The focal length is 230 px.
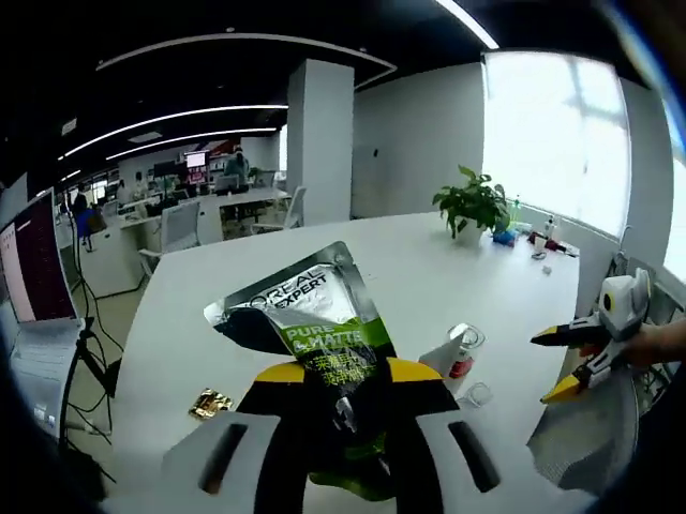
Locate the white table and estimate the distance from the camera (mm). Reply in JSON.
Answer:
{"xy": [407, 268], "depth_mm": 736}

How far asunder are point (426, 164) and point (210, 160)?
169.54 inches

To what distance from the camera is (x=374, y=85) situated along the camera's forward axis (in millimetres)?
3077

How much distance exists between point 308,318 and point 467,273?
2.394 feet

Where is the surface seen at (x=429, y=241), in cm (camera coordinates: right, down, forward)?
(37.9, -7.0, 100.2)

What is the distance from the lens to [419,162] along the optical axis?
9.105ft

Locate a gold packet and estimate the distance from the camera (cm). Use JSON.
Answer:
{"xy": [212, 404], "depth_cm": 25.6}

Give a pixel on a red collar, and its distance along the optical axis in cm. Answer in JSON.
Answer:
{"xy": [461, 367], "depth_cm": 20.3}

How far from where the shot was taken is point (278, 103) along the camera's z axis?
4.05 m

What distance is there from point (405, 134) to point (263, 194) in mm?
2130

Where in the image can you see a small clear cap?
(478, 394)

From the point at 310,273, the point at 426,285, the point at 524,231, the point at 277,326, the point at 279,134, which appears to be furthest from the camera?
the point at 279,134

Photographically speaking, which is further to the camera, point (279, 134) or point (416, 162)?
point (279, 134)

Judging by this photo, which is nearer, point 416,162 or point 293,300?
point 293,300

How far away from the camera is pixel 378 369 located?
3.98 inches

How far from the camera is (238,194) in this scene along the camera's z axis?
8.940 ft

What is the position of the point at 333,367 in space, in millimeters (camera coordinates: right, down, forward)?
(-6, 53, 99)

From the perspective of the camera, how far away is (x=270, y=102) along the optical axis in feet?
12.99

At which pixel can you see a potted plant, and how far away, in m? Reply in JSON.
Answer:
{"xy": [473, 202], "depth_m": 0.855}

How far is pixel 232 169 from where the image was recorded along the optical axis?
3.65m

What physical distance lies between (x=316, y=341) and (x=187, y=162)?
554.1 centimetres

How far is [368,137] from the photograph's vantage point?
349.3 cm
